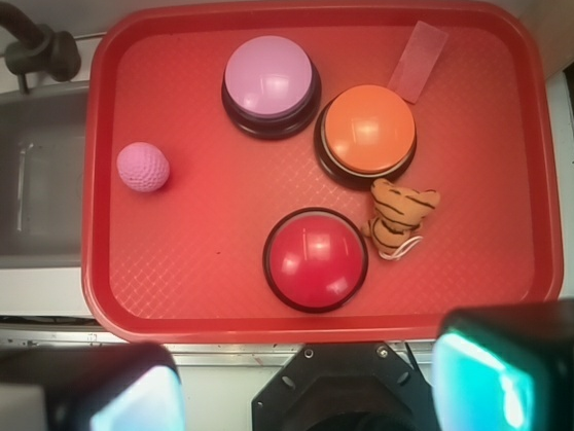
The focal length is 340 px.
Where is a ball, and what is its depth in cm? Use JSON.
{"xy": [143, 166], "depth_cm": 26.5}
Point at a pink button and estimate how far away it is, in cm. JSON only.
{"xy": [268, 85], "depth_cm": 26.8}
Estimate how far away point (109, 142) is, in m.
0.295
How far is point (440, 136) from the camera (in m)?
0.302
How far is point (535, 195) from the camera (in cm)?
29.4
